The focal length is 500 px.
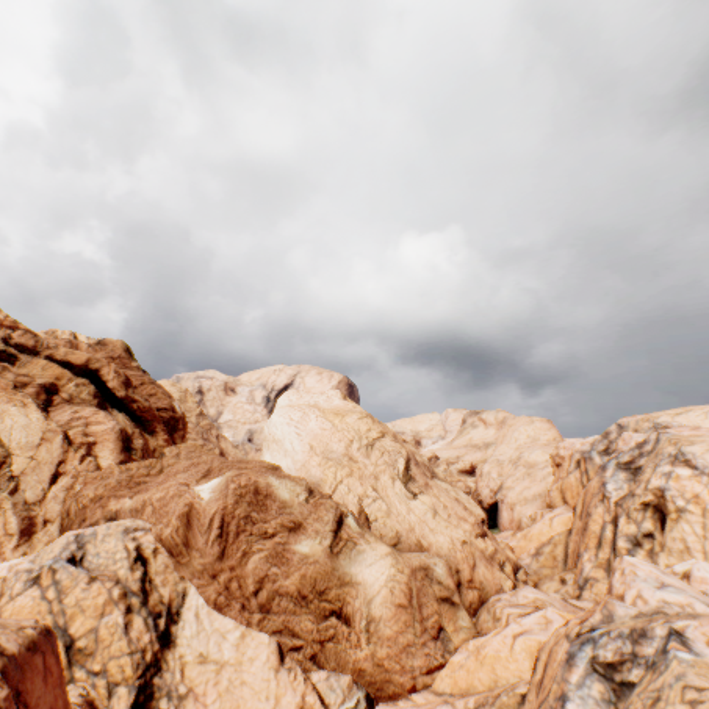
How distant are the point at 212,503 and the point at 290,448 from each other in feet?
40.0

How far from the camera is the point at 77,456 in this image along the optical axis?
36.1m

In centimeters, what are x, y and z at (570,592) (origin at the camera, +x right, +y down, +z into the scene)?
(1594, 1757, 3815)

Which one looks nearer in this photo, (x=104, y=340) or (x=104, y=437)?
(x=104, y=437)

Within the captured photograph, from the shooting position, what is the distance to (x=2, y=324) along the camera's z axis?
3986cm

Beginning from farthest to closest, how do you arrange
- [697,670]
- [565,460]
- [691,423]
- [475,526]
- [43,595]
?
1. [565,460]
2. [691,423]
3. [475,526]
4. [43,595]
5. [697,670]

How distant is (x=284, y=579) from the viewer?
1075 inches

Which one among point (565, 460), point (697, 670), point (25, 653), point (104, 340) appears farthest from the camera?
point (565, 460)

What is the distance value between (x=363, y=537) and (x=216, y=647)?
950 cm

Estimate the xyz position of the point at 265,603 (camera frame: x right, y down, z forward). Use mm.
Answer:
(-4689, 12982, 26726)

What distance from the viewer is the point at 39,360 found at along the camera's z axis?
4075 centimetres

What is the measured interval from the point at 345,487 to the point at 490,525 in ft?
155

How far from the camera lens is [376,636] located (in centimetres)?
2716

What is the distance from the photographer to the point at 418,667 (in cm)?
2763

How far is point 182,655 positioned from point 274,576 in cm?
544

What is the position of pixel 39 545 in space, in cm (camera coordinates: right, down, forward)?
(-1811, 1096, 2905)

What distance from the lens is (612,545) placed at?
3605 centimetres

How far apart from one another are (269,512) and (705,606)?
2041 centimetres

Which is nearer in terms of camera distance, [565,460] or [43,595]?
[43,595]

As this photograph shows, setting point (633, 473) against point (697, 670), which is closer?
point (697, 670)

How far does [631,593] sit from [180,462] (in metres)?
27.7

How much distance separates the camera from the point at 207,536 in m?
27.6

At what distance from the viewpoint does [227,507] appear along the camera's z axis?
28.3m
